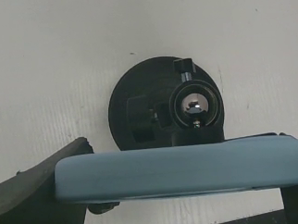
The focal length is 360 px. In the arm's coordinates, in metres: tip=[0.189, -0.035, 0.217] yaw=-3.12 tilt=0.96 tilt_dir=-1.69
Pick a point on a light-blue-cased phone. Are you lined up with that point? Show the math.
Light-blue-cased phone: at (159, 176)
Spot straight below the gripper: (184, 141)
Gap right in the image ≈ -0.015 m
Gap up in the image ≈ -0.008 m
Image right, in the arm's axes = (cos(yaw), sin(yaw)) = (cos(-3.12), sin(-3.12)) = (-1.000, -0.022)
Image up, in the arm's axes = (-sin(yaw), cos(yaw)) = (0.022, -1.000)
Move = gap right · image right + gap up · image up = -0.015 · (-1.000, -0.022) + (-0.008) · (0.022, -1.000) = (0.015, 0.008) m
Goal = tip + move = (0.189, -0.035) + (0.015, 0.008) = (0.204, -0.027) m
Distance to move = √(0.015² + 0.008²) = 0.017 m
Lined up (within 0.02 m)? 0.017 < 0.02, so yes
